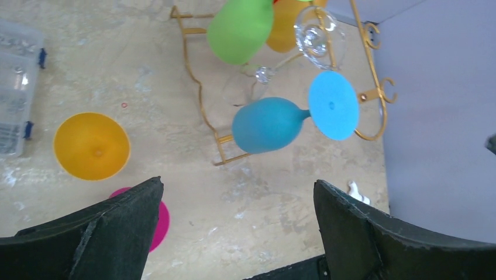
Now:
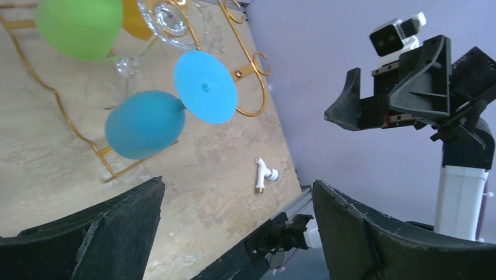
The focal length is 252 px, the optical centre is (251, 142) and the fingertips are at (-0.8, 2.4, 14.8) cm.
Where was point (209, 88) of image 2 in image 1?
[334, 106]
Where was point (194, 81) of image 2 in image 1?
[324, 97]
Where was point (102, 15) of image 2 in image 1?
[256, 31]
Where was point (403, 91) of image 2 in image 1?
out of view
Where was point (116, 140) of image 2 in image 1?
[239, 132]
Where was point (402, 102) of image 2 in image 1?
out of view
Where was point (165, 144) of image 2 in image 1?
[278, 146]
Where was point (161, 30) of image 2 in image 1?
[306, 49]
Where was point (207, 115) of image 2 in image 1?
[329, 131]
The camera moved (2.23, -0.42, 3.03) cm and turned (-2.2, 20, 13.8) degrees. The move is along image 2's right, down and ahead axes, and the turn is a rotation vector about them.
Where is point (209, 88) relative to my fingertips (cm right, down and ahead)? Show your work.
Match in image 1: (334, 106)
Lens distortion: small
With the camera's turn undone = (334, 106) rotated by (2.2, -20, -13.8) degrees = (233, 90)
Parallax in x = 233 - 209 = 24 px
Pixels from centre = 233 - 251 = -18 px
Depth = (focal length * move right - pixels from centre * move ahead) / parallax = (252 * 2.23 - (-18) * 3.03) / 24 = (561.96 - (-54.54)) / 24 = 616.5 / 24 = 25.7 cm
Right of the camera = (x - centre x) * depth / focal length = (209 - 251) * 25.7 / 252 = -4.3 cm
Down from the camera = (y - centre y) * depth / focal length = (88 - 142) * 25.7 / 252 = -5.5 cm
From the fingertips = (right, down, depth) - fingertips = (-4.3, -5.5, 25.7) - (-0.8, 2.4, 14.8) = (-3.5, -7.9, 10.9) cm
If I closed now, would that point be between the fingertips? no
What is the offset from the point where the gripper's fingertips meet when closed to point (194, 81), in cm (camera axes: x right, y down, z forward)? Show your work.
Match in image 1: (324, 97)
Lens distortion: small
With the camera's turn undone = (324, 97) rotated by (2.2, -20, -13.8) degrees = (221, 83)
Parallax in x = 221 - 194 = 27 px
Pixels from centre = 221 - 251 = -30 px
Depth = (focal length * move right - pixels from centre * move ahead) / parallax = (252 * 2.23 - (-30) * 3.03) / 27 = (561.96 - (-90.9)) / 27 = 652.86 / 27 = 24.2 cm
Right of the camera = (x - centre x) * depth / focal length = (194 - 251) * 24.2 / 252 = -5.5 cm
Down from the camera = (y - centre y) * depth / focal length = (81 - 142) * 24.2 / 252 = -5.9 cm
From the fingertips = (right, down, depth) - fingertips = (-5.5, -5.9, 24.2) - (-0.8, 2.4, 14.8) = (-4.7, -8.3, 9.4) cm
If I closed now, would that point be between the fingertips? no
